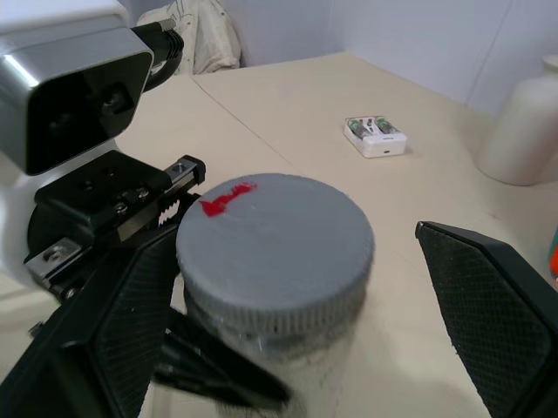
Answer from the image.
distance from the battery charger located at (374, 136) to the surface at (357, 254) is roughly 41 cm
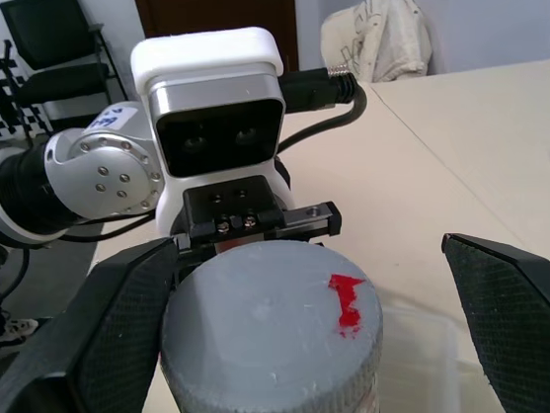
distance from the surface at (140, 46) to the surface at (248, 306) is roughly 9 cm
